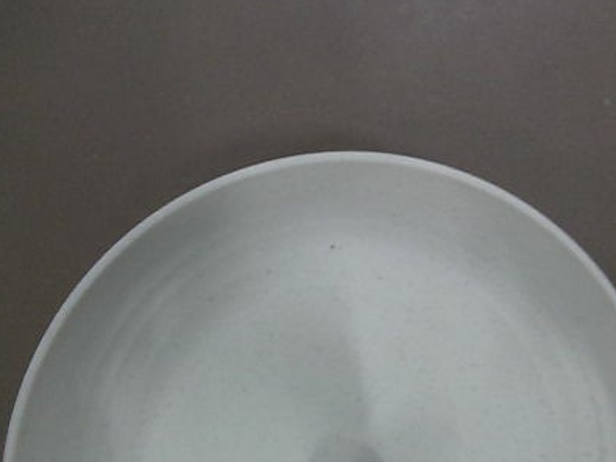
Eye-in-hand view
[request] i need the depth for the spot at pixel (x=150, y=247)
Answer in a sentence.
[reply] Its depth is about 22.3 centimeters.
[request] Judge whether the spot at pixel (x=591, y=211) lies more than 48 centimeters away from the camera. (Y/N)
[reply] N
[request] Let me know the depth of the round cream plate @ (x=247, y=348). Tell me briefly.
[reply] Estimated at 23.8 centimeters.
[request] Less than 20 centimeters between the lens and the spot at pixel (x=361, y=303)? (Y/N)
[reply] N
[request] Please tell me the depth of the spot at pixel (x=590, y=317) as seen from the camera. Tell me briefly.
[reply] 22.5 centimeters or so.
